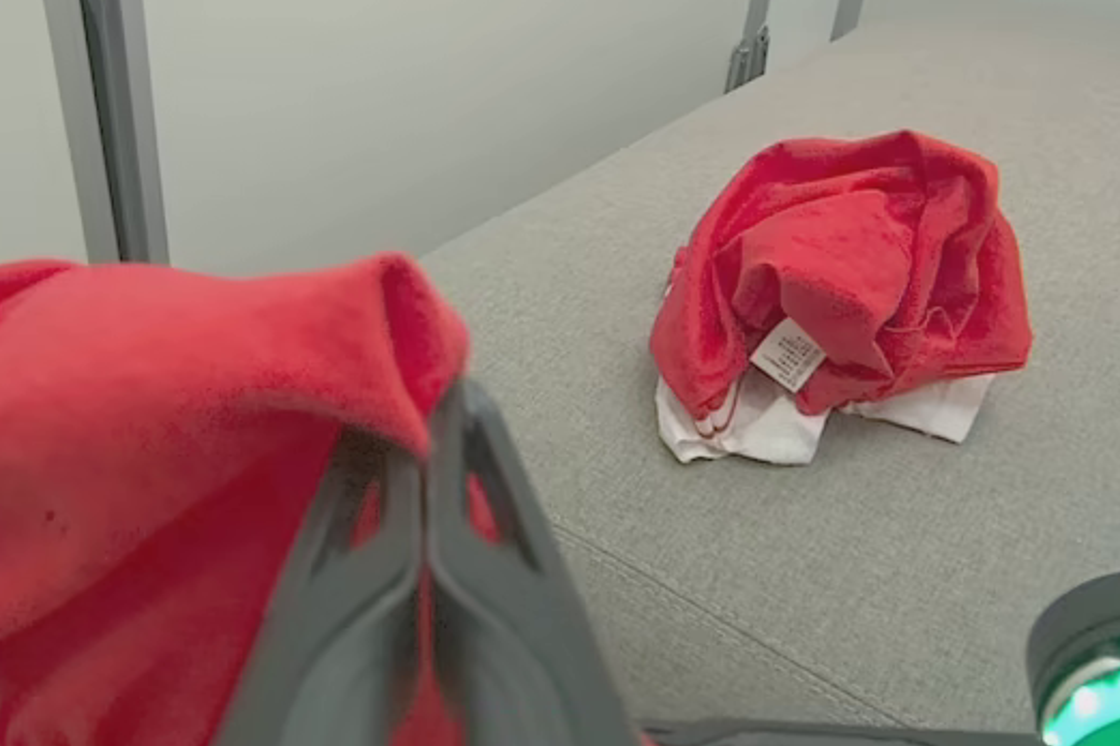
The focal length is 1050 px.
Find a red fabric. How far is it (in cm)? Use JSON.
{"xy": [852, 239], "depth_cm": 43.4}
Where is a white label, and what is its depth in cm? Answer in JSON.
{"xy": [786, 356], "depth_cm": 46.4}
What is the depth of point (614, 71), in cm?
127.7
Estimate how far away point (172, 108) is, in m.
0.778
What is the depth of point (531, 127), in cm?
117.9
